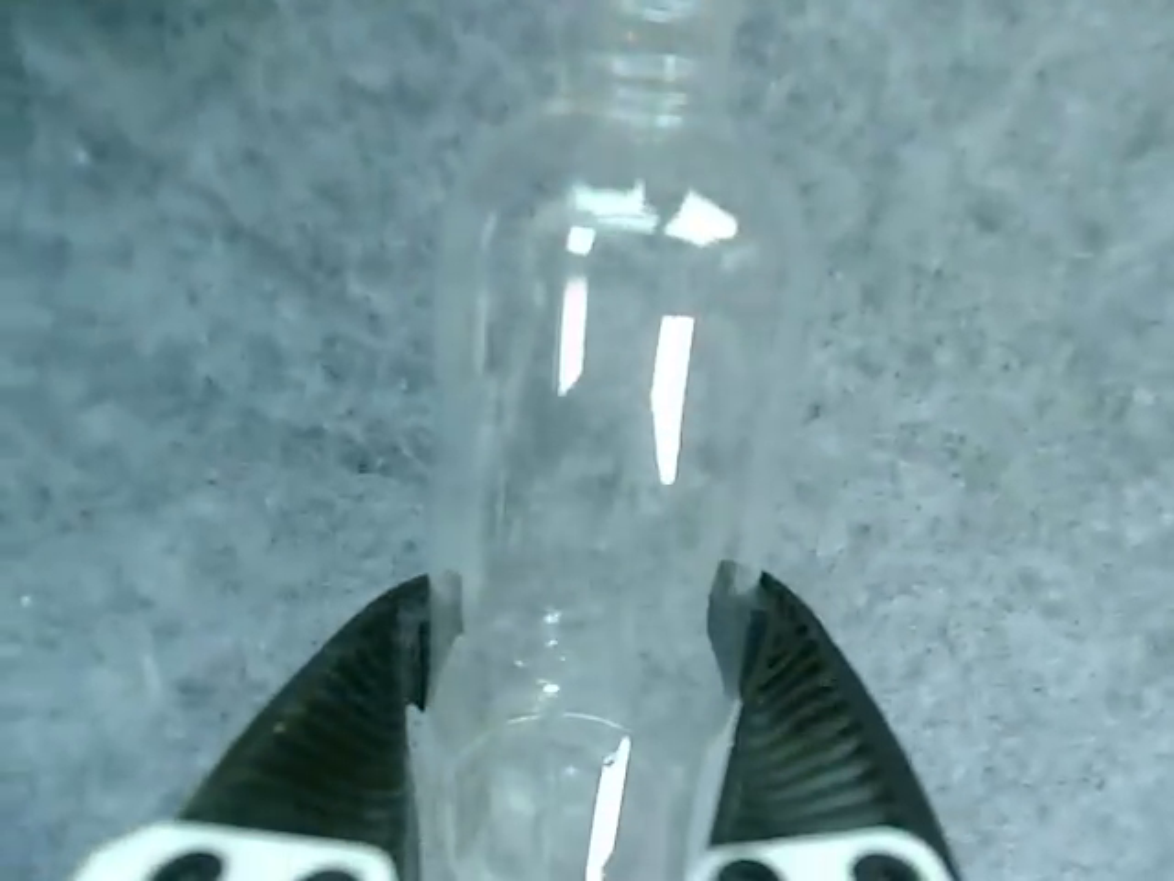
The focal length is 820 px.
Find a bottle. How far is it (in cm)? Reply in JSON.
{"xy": [626, 289], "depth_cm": 13.1}
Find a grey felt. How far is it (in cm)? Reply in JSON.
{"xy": [226, 169], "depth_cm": 13.0}
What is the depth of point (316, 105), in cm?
13.0
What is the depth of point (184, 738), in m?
0.146
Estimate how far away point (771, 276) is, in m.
0.139
